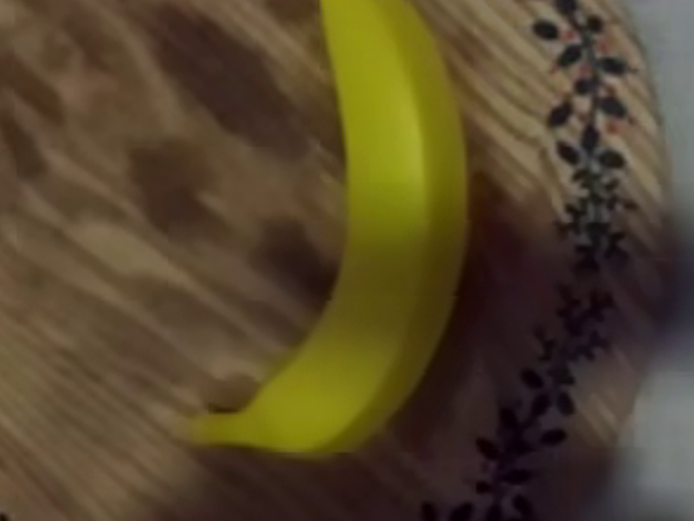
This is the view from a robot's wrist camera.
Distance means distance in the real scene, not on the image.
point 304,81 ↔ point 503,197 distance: 3 in
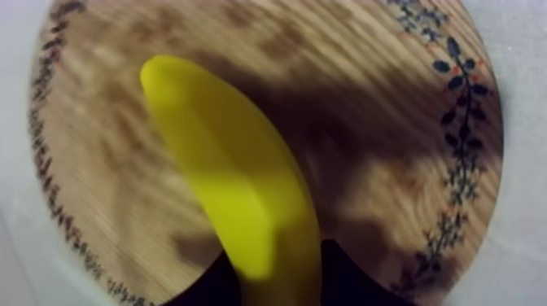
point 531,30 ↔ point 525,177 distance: 3 in
